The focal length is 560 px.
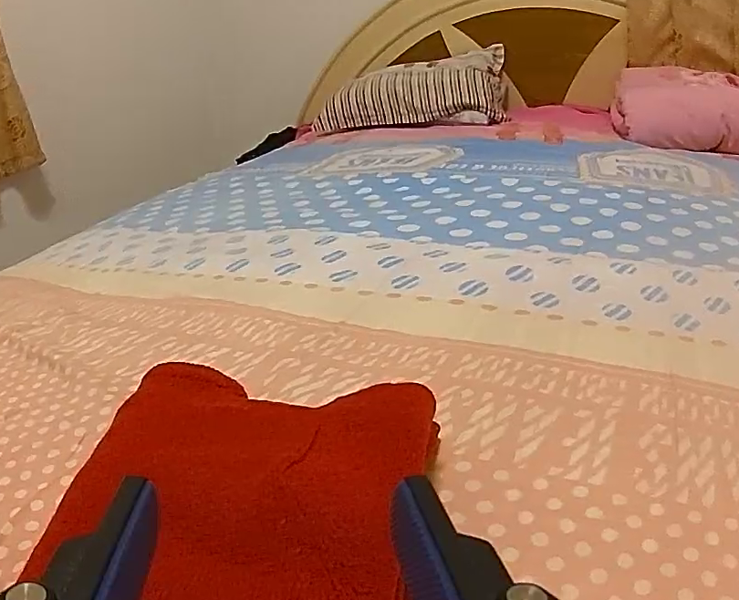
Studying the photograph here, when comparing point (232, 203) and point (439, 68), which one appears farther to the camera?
point (439, 68)

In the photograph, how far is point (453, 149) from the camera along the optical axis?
1.27 m

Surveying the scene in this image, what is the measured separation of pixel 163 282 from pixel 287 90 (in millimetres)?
1741

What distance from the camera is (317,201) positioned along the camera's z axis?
0.96 m

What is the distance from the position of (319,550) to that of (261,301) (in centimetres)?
38.4

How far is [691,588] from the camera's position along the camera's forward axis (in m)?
0.22

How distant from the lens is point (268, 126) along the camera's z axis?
2303 millimetres

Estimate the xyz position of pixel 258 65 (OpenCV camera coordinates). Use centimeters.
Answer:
(-43.4, -100.2, 220.3)

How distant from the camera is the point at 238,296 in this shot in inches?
23.60

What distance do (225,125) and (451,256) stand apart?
2037 millimetres

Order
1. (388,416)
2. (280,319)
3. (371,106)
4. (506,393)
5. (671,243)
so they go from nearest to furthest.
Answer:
(388,416) < (506,393) < (280,319) < (671,243) < (371,106)

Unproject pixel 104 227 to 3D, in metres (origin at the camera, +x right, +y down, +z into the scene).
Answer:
(-0.493, -0.144, 0.969)

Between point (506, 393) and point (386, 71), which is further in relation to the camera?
point (386, 71)

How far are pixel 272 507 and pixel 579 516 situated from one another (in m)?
0.17

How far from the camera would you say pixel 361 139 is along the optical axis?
1.54 metres

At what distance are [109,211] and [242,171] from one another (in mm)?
930

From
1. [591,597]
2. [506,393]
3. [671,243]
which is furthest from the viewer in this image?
[671,243]

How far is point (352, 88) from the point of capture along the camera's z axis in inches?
68.14

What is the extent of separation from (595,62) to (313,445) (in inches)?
68.76

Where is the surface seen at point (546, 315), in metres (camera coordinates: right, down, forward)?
(0.163, 0.012, 0.496)

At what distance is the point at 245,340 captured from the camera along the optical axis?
0.51 meters

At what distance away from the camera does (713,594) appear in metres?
0.21

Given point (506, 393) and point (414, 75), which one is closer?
point (506, 393)
